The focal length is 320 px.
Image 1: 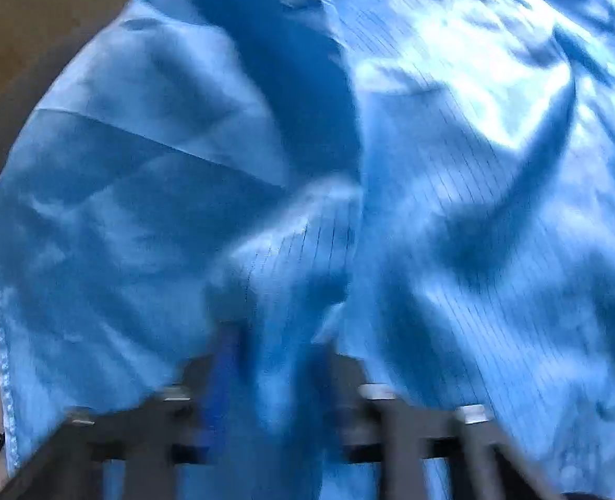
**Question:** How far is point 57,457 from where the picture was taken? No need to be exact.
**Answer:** 2 inches

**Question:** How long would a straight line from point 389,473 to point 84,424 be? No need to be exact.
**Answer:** 3 inches

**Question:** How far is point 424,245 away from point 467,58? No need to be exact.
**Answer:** 6 inches

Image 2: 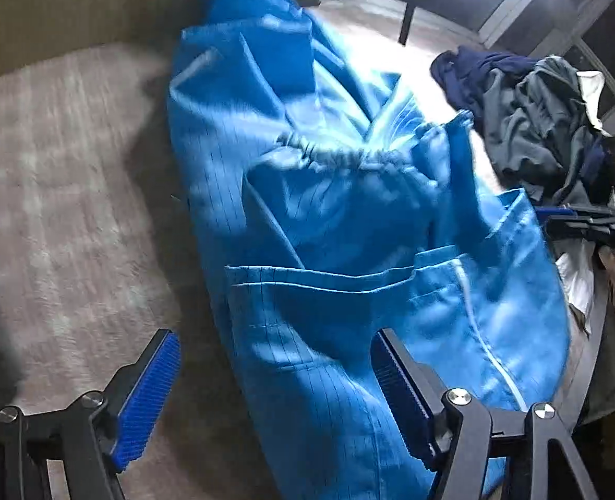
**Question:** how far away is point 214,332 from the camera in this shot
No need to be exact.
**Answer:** 6 inches

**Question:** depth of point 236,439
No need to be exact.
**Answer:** 6 inches

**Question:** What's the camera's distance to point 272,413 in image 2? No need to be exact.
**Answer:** 5 inches

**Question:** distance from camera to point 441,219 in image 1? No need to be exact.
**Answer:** 6 inches

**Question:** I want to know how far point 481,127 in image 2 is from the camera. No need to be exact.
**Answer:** 14 inches

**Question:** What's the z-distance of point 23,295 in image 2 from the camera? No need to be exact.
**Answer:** 5 inches

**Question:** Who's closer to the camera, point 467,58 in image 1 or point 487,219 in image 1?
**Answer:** Point 487,219 in image 1

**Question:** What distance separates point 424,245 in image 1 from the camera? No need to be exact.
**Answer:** 5 inches

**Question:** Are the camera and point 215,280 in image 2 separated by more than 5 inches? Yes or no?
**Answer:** Yes

